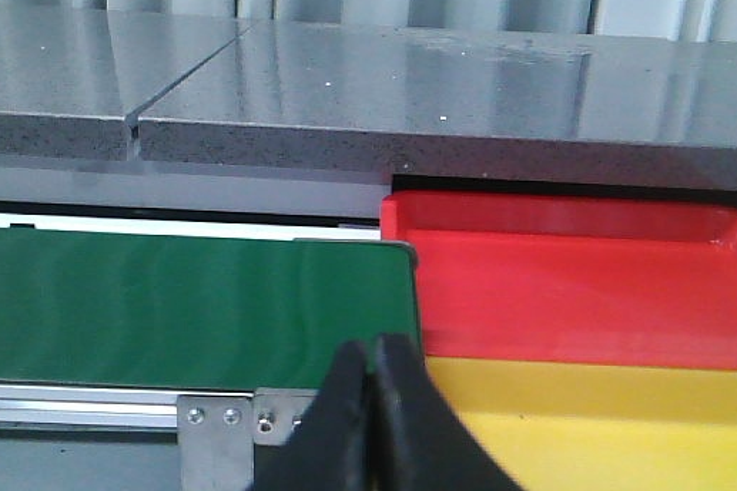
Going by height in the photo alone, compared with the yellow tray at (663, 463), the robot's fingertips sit higher.
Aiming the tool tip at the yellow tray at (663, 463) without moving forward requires 15.0 centimetres right and 18.6 centimetres down.
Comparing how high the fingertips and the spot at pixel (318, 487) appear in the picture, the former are higher.
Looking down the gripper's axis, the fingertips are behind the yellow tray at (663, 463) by 20.0 centimetres.
